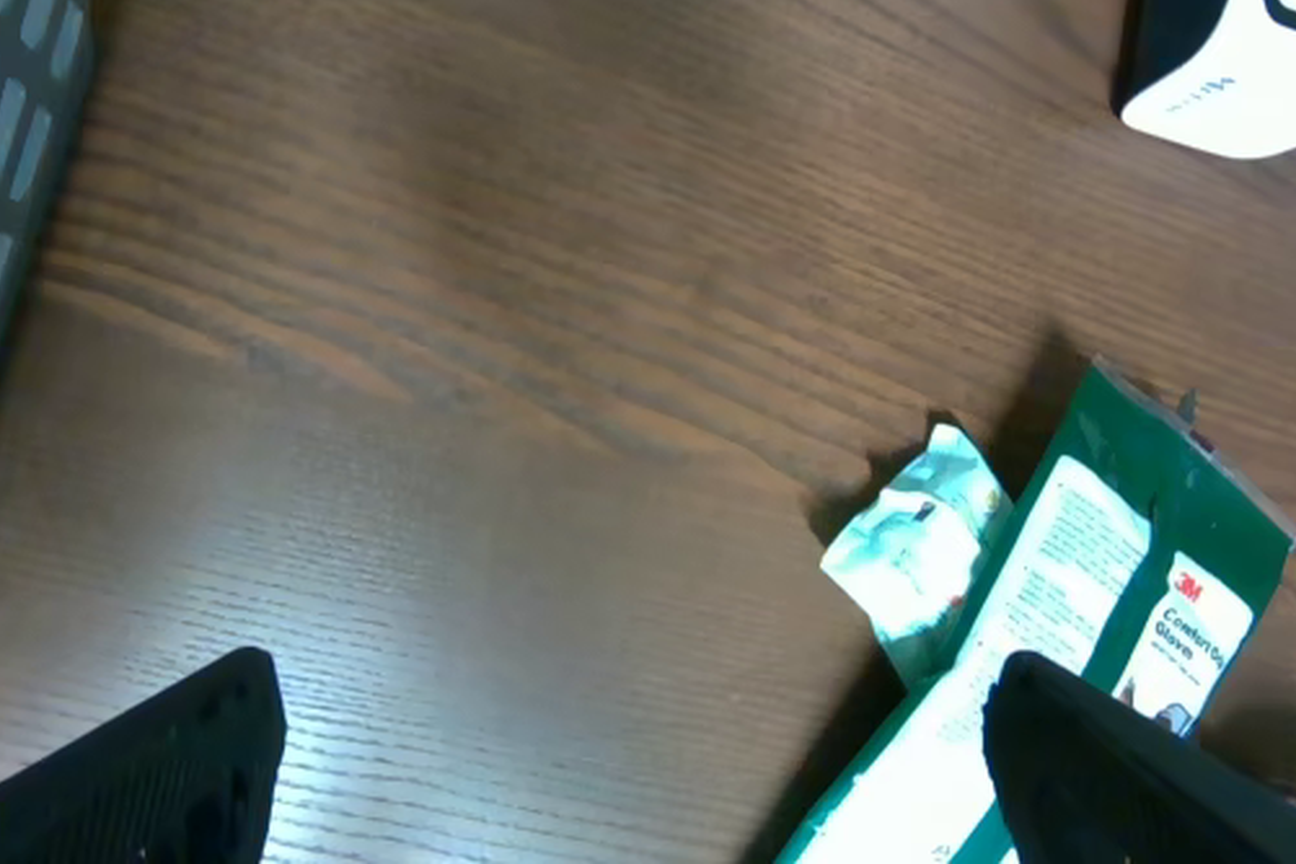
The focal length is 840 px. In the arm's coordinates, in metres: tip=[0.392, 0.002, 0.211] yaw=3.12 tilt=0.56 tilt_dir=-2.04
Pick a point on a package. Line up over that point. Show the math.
Package: pixel (1134, 557)
Going straight down, the gripper lands at: (462, 512)
Offset right in the picture: about 0.254 m
Offset up in the picture: about -0.017 m
Picture right, in the arm's axes = (cos(yaw), sin(yaw)) = (cos(3.12), sin(3.12)) = (-1.000, 0.022)
Picture up, in the arm's axes = (-sin(yaw), cos(yaw)) = (-0.022, -1.000)
Move = offset right * picture right + offset up * picture up = 0.254 * (-1.000, 0.022) + (-0.017) * (-0.022, -1.000) = (-0.254, 0.023) m
Goal = tip + move = (0.392, 0.002) + (-0.254, 0.023) = (0.138, 0.025) m
Distance to move = sqrt((-0.254)^2 + 0.023^2) = 0.255 m
Lined up already (within 0.02 m)? 0.255 >= 0.02, so no
